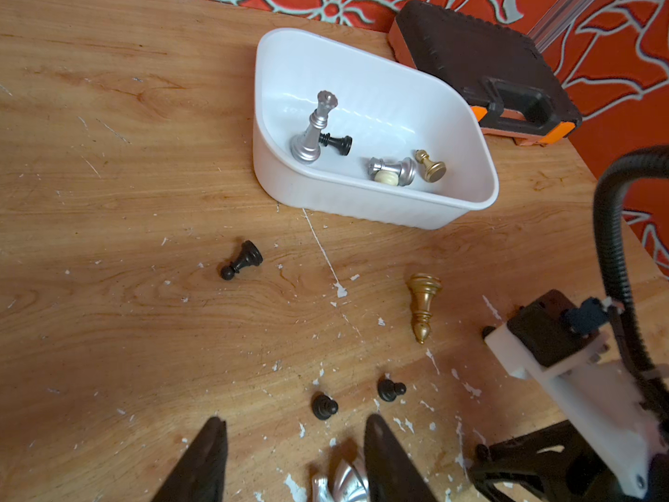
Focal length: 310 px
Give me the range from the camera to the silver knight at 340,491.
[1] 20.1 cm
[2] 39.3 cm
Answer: 1
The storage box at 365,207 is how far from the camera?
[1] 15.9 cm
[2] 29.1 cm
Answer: 2
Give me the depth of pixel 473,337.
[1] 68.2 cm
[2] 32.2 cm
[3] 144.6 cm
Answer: 2
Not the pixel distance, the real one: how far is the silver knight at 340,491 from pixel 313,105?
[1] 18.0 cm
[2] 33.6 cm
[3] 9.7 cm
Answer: 2
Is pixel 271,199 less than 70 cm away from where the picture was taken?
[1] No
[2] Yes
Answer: 2
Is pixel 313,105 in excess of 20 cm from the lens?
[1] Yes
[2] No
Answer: 1
